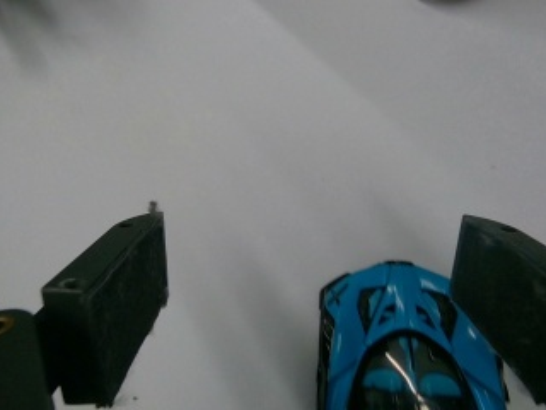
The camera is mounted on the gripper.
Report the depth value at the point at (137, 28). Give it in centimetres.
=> The camera is 27.0 centimetres from the point at (137, 28).
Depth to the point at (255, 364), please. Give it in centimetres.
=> About 16.3 centimetres from the camera.
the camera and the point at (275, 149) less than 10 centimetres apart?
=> Nope
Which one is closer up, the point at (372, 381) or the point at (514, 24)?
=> Closer: the point at (372, 381)
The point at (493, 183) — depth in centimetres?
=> 19.0 centimetres from the camera.
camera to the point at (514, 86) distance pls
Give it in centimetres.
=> It's roughly 21.7 centimetres from the lens.
